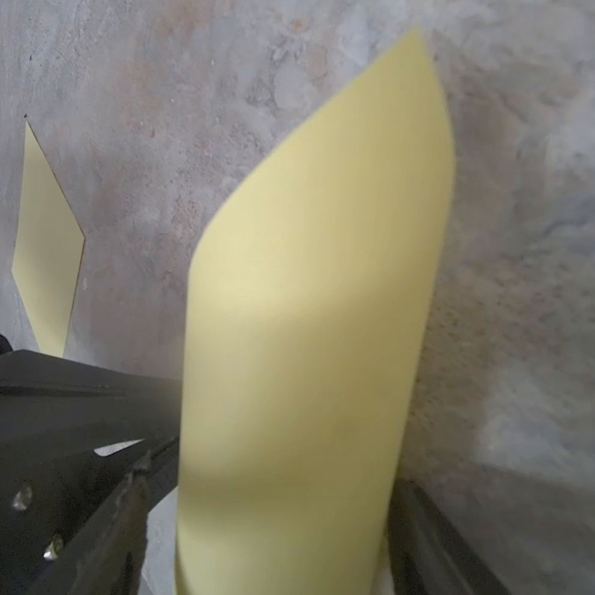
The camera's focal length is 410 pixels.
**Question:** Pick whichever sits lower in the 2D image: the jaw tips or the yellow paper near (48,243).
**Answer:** the jaw tips

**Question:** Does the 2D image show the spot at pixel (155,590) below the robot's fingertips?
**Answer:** yes

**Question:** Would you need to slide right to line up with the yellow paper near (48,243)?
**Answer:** no

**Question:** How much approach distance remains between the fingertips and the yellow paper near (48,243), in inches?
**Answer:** 8.6 in

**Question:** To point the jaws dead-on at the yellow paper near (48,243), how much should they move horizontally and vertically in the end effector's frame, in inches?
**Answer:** left by 6.6 in, down by 1.4 in

